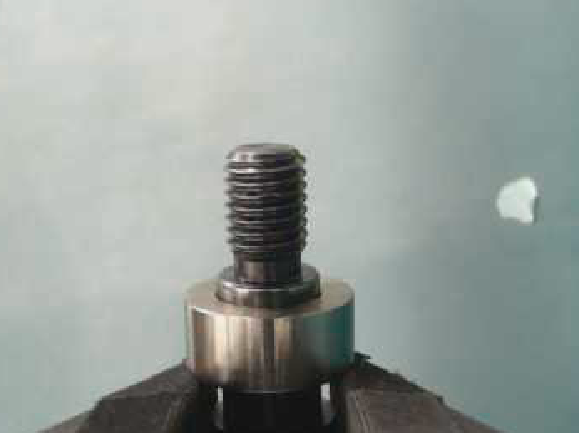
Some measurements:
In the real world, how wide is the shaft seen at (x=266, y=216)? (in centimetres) I'd say 1.1 cm.
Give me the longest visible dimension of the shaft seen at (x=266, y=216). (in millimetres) I'd say 19 mm.
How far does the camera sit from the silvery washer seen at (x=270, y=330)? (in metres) The depth is 0.145 m.
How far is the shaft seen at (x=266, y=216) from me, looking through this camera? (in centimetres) 14.5 cm or so.
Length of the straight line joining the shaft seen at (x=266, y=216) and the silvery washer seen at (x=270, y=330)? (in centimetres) The distance is about 1.5 cm.
